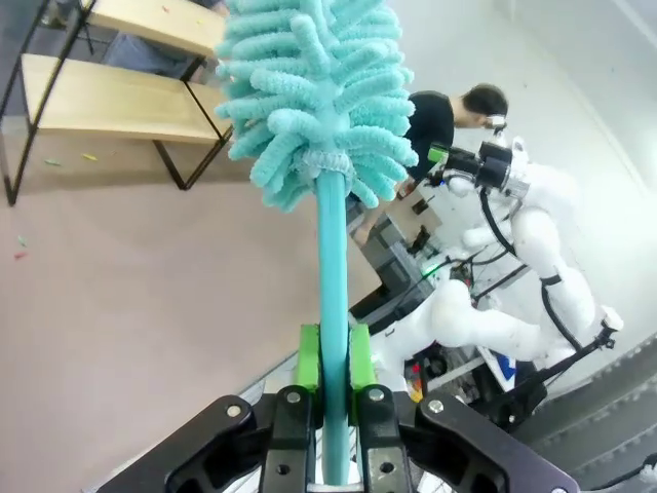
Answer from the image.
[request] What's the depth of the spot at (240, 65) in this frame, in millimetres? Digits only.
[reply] 123
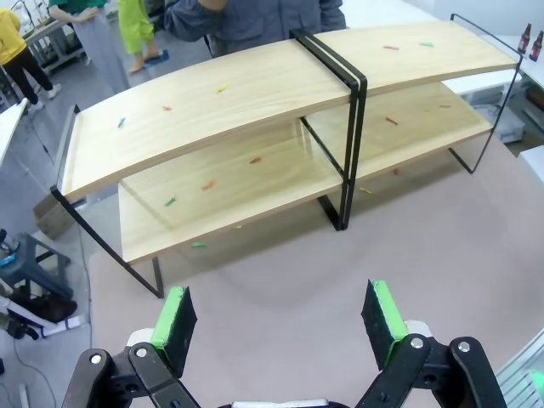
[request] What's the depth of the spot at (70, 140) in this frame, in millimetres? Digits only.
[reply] 387
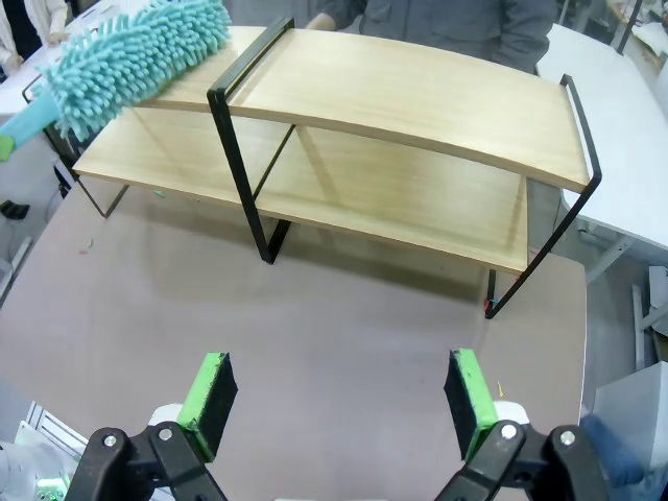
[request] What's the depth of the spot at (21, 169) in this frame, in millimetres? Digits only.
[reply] 2024
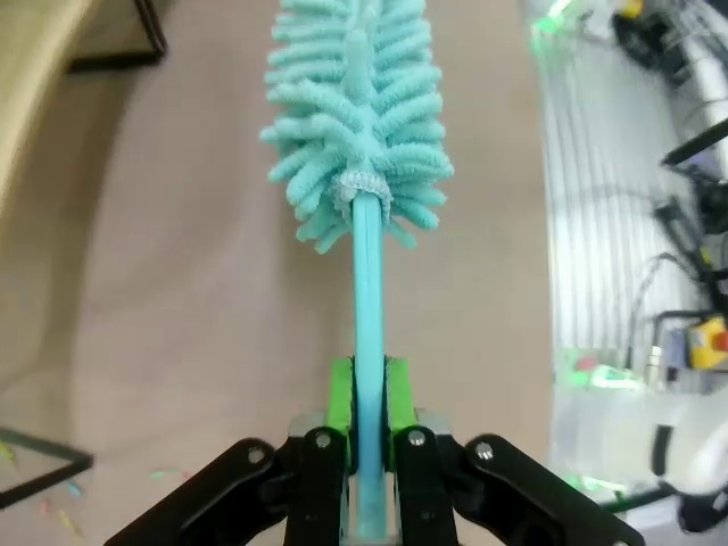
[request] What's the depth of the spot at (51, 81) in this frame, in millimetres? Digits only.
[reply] 190
